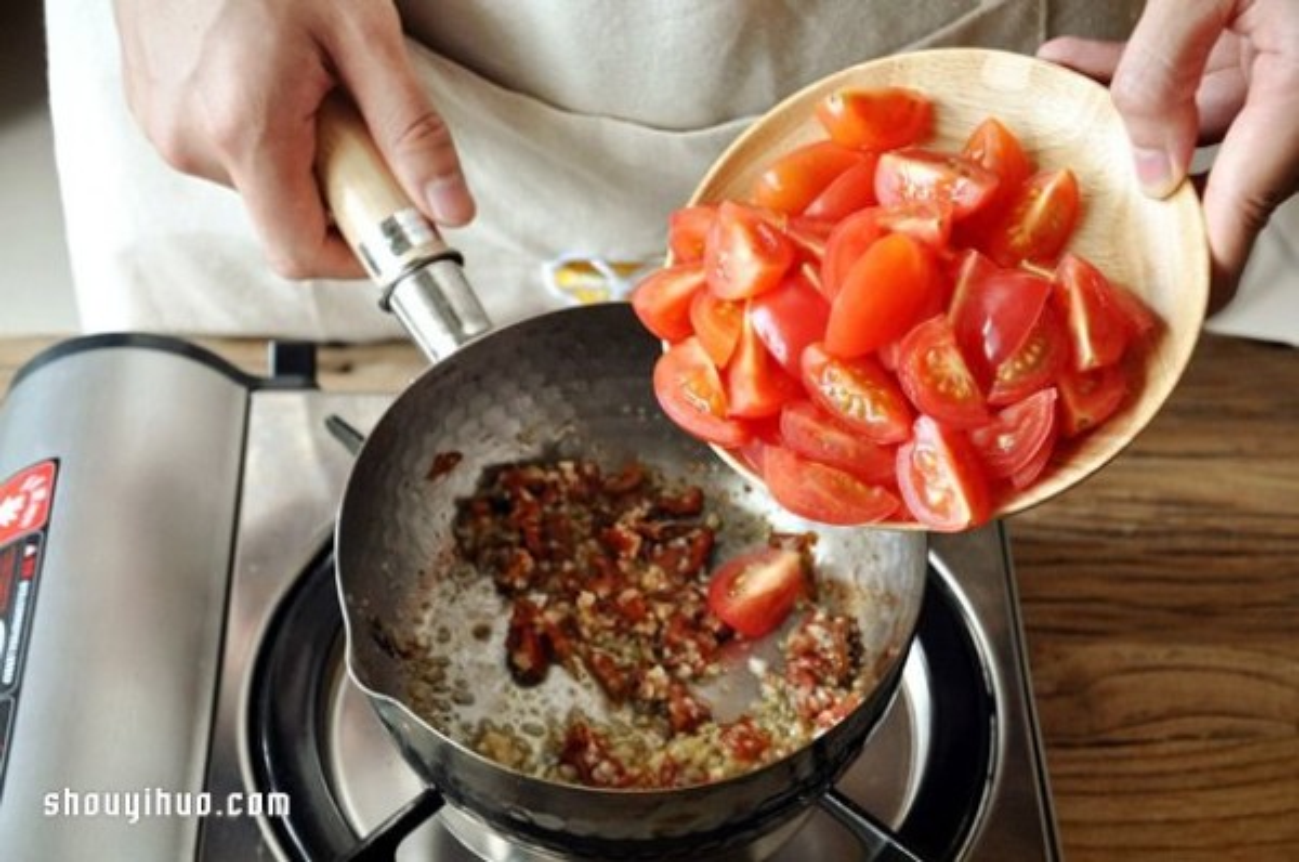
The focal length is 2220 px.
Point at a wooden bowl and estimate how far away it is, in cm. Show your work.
Location: (1051, 139)
Edges: (860, 66), (1193, 343)
Span in the image = √((1193 - 860)² + (343 - 66)²) = 433 px
Real span ≈ 12.5 cm
Distance from the camera = focal length · real span / span in the image = 2220 · 12.5 / 433 = 64.1 cm
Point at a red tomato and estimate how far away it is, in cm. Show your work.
Location: (823, 490)
Edges: (763, 468), (890, 514)
Span in the image = √((890 - 763)² + (514 - 468)²) = 135 px
Real span ≈ 3.8 cm
Distance from the camera = focal length · real span / span in the image = 2220 · 3.8 / 135 = 62.5 cm
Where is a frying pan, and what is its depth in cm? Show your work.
Location: (553, 421)
Edges: (325, 115), (748, 843)
Span in the image = √((748 - 325)² + (843 - 115)²) = 842 px
Real span ≈ 26.7 cm
Distance from the camera = focal length · real span / span in the image = 2220 · 26.7 / 842 = 70.4 cm
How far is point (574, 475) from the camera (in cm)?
75.0
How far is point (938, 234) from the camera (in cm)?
61.5
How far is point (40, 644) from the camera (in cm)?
67.7
